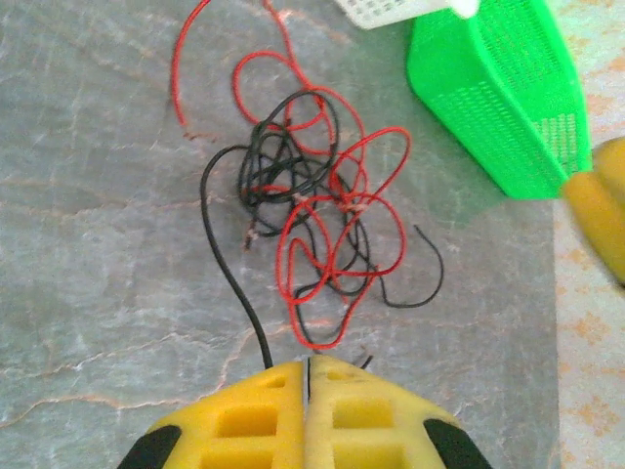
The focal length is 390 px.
Tell me by how much the surface at (303, 98) is farther from the camera than the surface at (250, 424). Round it.
0.25m
How far into the scene is the surface at (184, 444), counting from the camera? Round it.
0.06m
From the surface at (103, 300), how far is the surface at (303, 98)? Round it.
0.22m
Where along the depth axis is the surface at (173, 68), counting from the camera? Round it.
0.25m
